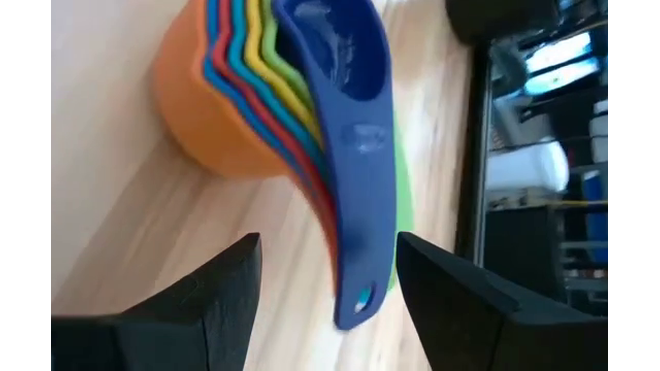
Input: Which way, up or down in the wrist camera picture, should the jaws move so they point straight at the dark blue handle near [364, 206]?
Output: up
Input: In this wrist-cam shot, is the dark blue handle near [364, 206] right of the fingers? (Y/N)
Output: Y
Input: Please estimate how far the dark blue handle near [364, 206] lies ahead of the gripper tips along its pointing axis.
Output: 6 millimeters
